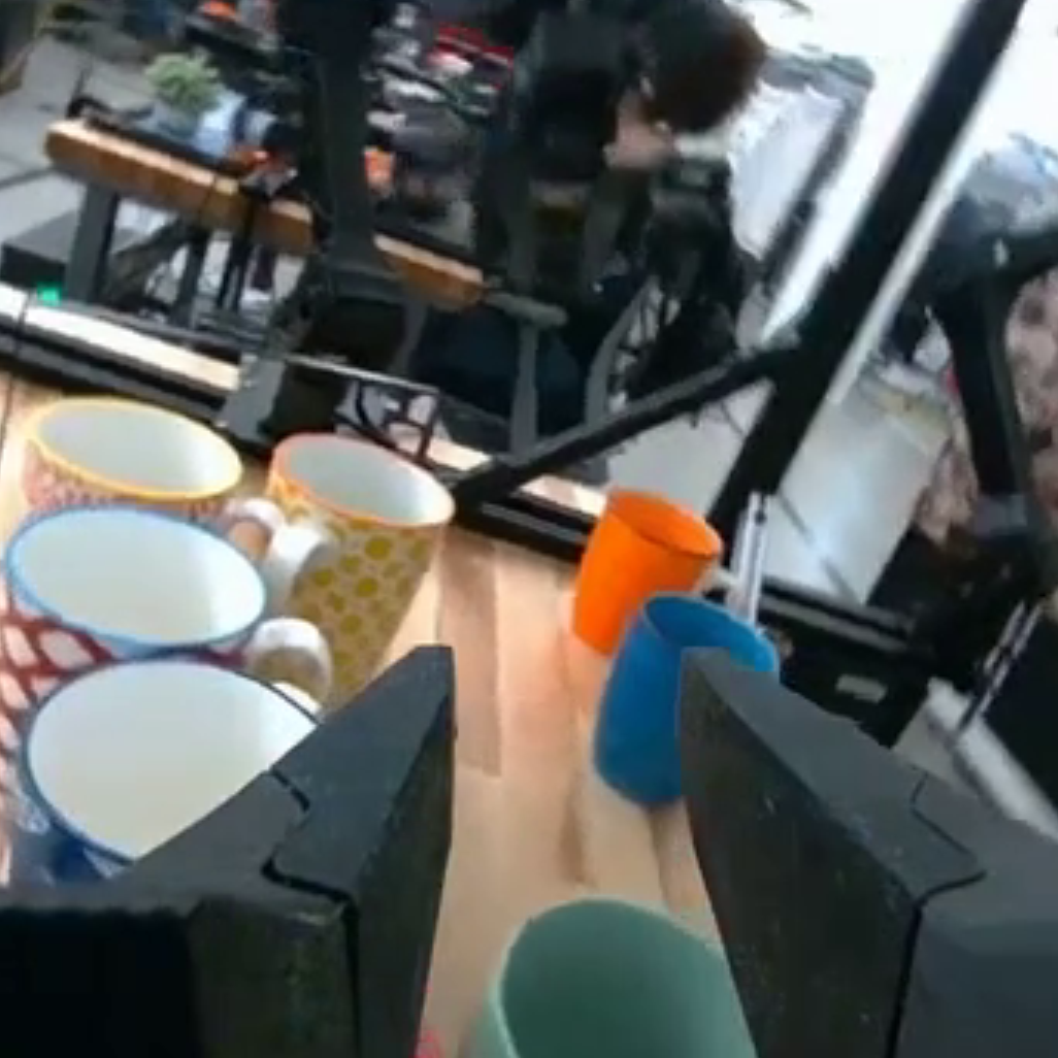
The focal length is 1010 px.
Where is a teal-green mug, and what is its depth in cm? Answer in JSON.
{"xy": [617, 991], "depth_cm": 29.4}
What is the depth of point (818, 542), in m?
3.745
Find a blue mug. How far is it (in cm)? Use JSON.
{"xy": [645, 759], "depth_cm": 56.8}
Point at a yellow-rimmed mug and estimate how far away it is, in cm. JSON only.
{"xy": [116, 450], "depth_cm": 41.3}
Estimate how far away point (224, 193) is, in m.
1.751
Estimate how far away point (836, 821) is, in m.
0.069
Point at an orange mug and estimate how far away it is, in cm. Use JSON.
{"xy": [651, 546], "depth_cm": 66.9}
